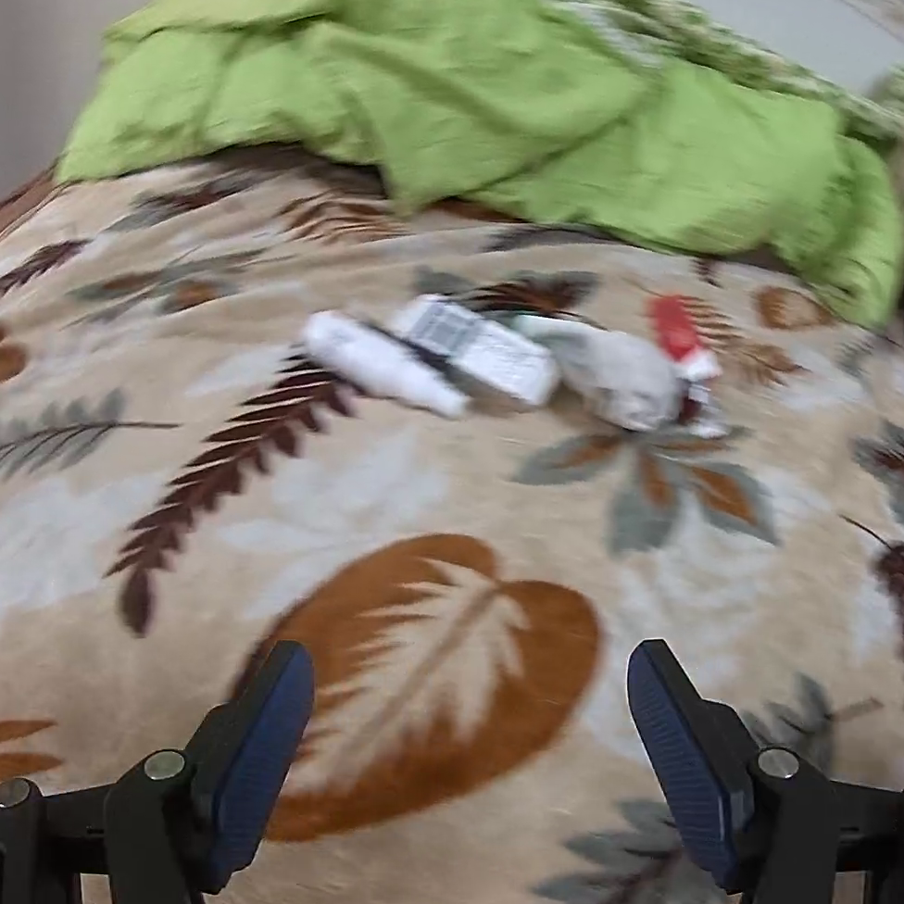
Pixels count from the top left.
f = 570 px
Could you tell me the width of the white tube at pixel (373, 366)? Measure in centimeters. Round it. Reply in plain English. Side to side, the width of the white tube at pixel (373, 366) is about 3 centimeters.
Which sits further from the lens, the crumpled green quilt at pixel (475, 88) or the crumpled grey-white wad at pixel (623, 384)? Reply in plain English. Between the crumpled green quilt at pixel (475, 88) and the crumpled grey-white wad at pixel (623, 384), the one that lies farther from the camera is the crumpled green quilt.
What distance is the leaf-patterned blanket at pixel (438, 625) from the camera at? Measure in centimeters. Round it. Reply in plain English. Measured from the camera, the leaf-patterned blanket at pixel (438, 625) is 22 centimeters away.
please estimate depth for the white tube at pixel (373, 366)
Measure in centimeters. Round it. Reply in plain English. Looking through the camera, the white tube at pixel (373, 366) is about 30 centimeters away.
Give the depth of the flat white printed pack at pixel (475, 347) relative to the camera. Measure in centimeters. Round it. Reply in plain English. The flat white printed pack at pixel (475, 347) lies at roughly 31 centimeters from the camera.
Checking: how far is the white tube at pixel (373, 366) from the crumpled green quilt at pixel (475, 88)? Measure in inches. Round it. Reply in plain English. In the real scene, the white tube at pixel (373, 366) and the crumpled green quilt at pixel (475, 88) are separated by 14 inches, point to point.
